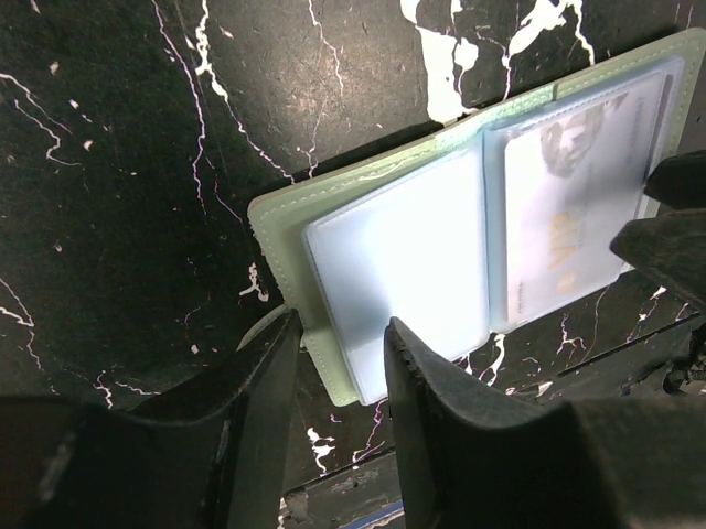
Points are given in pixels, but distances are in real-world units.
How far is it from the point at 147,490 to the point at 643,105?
169 mm

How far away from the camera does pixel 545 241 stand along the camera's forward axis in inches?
6.26

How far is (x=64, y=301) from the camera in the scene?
119 mm

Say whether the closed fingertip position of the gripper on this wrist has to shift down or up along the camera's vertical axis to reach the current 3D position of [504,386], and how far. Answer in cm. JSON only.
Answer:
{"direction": "down", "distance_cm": 4.6}

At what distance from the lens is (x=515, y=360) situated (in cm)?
22.3

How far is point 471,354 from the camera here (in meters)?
0.205

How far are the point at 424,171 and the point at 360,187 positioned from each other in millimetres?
20

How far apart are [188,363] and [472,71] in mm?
129

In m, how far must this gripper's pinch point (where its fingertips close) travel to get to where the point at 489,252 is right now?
0.059

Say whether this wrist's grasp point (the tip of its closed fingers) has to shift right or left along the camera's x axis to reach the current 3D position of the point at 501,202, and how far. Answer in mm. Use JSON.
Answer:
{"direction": "right", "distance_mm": 53}

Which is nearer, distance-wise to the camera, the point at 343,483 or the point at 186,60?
the point at 186,60

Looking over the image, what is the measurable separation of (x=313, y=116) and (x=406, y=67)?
0.093ft

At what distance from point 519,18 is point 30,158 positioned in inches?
5.11

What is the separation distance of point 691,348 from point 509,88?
0.279 m

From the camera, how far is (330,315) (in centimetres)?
14.3

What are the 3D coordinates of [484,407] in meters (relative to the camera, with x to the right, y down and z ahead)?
(0.023, 0.023, 0.071)

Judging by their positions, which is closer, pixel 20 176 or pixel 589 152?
pixel 20 176

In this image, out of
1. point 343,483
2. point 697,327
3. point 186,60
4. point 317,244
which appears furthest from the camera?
point 697,327

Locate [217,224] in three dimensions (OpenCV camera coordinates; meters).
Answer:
(-0.036, -0.012, 0.122)

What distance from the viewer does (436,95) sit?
124mm

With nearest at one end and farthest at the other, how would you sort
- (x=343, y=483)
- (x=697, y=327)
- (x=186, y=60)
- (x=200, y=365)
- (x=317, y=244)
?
(x=186, y=60)
(x=317, y=244)
(x=200, y=365)
(x=343, y=483)
(x=697, y=327)

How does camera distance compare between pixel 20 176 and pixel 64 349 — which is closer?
pixel 20 176

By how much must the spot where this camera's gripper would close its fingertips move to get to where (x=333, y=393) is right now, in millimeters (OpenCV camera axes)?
(-3, 32, 25)

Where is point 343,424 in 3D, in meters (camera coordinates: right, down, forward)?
(-0.001, 0.073, 0.200)

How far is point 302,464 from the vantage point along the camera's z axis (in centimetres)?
20.7

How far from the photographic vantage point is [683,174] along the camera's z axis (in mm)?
150

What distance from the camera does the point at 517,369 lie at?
0.230 meters
